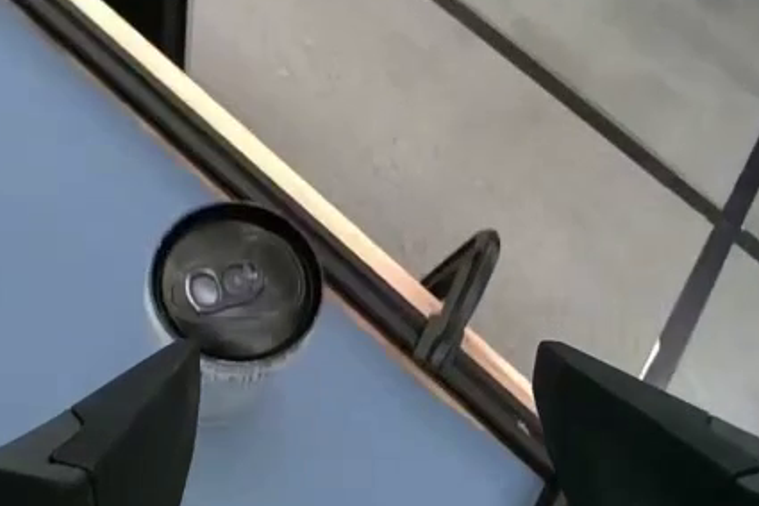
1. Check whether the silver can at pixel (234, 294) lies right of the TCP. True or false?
False
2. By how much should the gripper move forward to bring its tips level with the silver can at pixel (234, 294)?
6.7 cm
